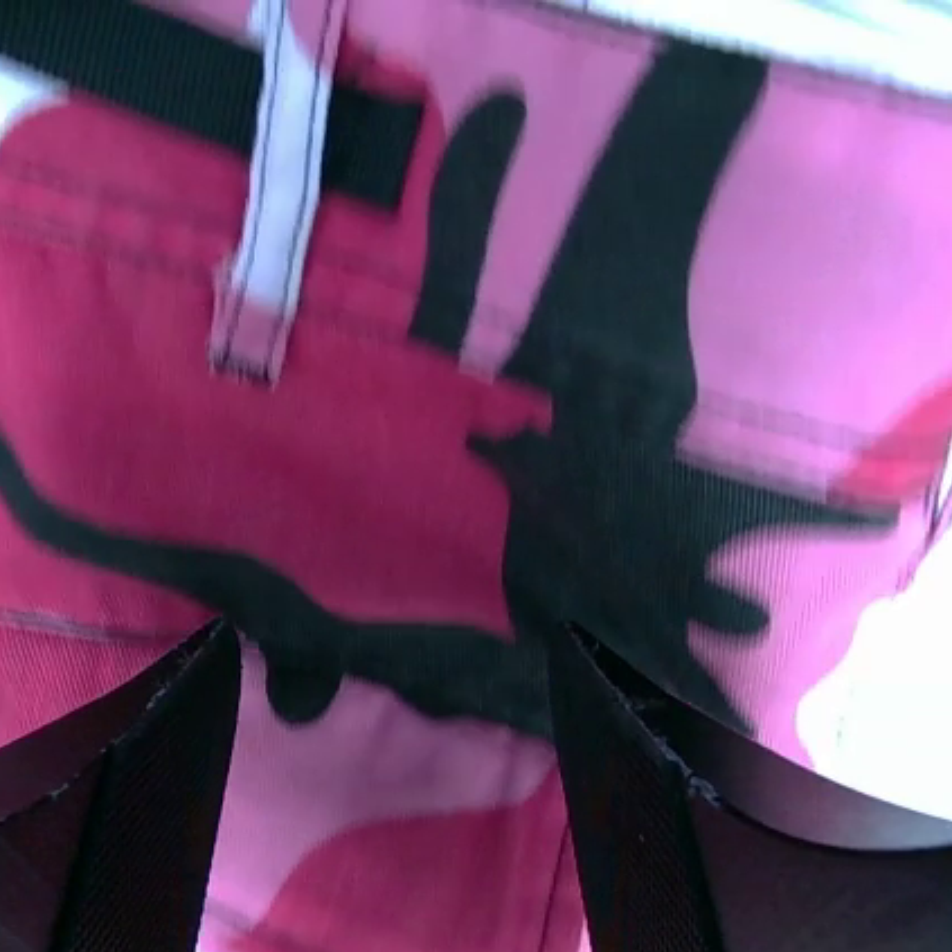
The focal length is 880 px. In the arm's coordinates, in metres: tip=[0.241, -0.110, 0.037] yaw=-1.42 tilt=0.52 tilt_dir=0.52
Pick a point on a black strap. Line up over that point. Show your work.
Black strap: pixel (140, 57)
Going straight down, the gripper lands at: (389, 645)
Offset right in the image ~ -0.034 m
Offset up in the image ~ 0.088 m
Image right, in the arm's axes = (cos(yaw), sin(yaw)) = (cos(-1.42), sin(-1.42)) = (0.150, -0.989)
Image up, in the arm's axes = (-sin(yaw), cos(yaw)) = (0.989, 0.150)
Move = offset right * image right + offset up * image up = -0.034 * (0.150, -0.989) + 0.088 * (0.989, 0.150) = (0.082, 0.047) m
Target = tip + move = (0.241, -0.110) + (0.082, 0.047) = (0.323, -0.063) m
Length of the move = sqrt(0.082**2 + 0.047**2) = 0.095 m
Lined up before moving (within 0.02 m)? 0.095 >= 0.02, so no
